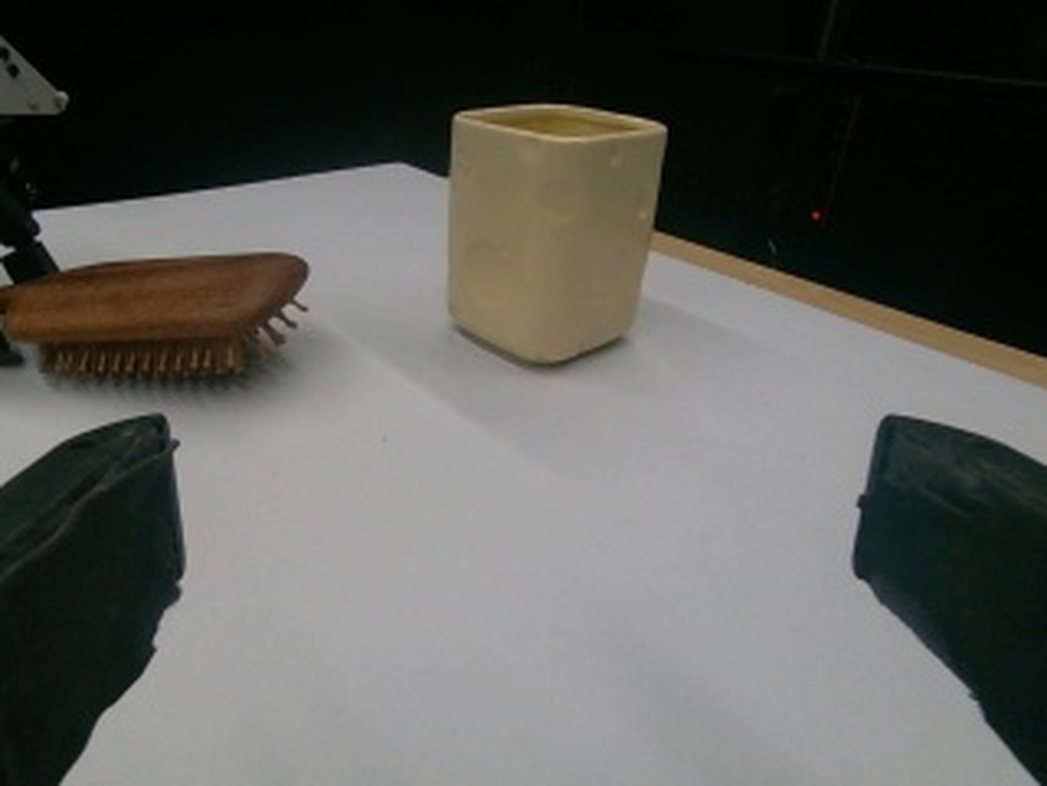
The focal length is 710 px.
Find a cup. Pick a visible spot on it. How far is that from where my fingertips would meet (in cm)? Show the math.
Where the fingertips would meet: at (513, 433), depth ≈ 11.2 cm
Cup: at (554, 230), depth ≈ 31.4 cm
Forward = object depth - fingertip depth = 31.4 - 11.2 = 20.2 cm
Right of the fingertips ≈ 3.4 cm
Down from the fingertips ≈ -7.8 cm
Straight-line distance = √(forward² + right² + down²) = √(20.2² + 3.4² + (-7.8)²) = 21.9 cm
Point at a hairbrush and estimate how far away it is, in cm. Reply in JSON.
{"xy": [155, 309], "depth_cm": 30.3}
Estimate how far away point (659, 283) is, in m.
0.463
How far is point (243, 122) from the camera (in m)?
1.043
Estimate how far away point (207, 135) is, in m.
1.010
